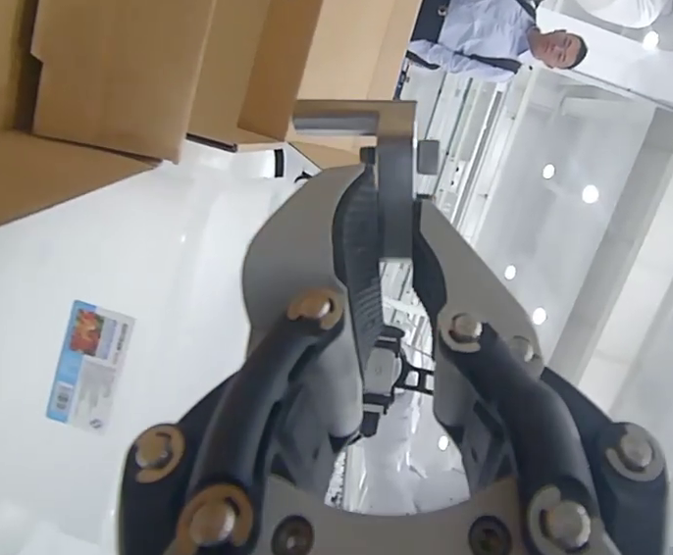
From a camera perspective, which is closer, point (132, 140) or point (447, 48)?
point (132, 140)

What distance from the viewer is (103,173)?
0.210m

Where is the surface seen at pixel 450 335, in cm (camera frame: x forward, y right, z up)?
(8.8, 2.1, -1.1)

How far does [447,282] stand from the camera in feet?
0.329

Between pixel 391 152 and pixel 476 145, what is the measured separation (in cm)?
460.1

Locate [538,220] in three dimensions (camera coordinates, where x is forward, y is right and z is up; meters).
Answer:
(4.456, 1.991, 0.555)

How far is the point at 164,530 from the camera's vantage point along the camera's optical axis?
73 mm

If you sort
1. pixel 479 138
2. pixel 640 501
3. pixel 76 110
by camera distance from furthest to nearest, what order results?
1. pixel 479 138
2. pixel 76 110
3. pixel 640 501

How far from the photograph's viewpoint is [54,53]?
21.4 centimetres

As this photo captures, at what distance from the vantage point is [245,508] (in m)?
0.068

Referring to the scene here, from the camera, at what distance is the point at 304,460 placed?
9.1 centimetres

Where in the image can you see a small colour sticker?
[88,367]

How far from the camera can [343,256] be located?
0.103 meters

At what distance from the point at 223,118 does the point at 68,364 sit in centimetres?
20.0

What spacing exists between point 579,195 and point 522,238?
69.3 cm

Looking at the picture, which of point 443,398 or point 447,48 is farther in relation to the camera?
point 447,48

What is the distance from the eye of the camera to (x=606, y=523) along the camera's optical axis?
66 mm

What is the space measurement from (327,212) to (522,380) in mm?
56
